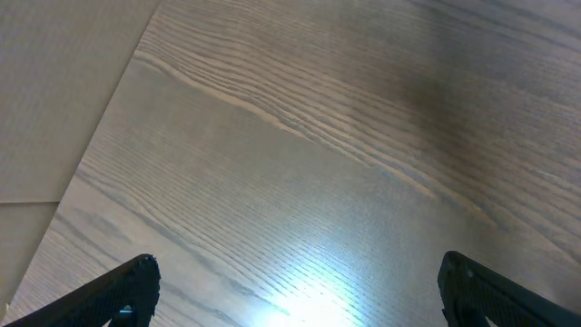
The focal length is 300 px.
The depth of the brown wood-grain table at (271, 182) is 0.357 meters.
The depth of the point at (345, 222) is 0.333 meters.
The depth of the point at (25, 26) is 0.316 meters.
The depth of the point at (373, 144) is 0.336 meters.
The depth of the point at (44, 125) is 0.371 meters.
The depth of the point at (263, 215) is 0.354 meters.
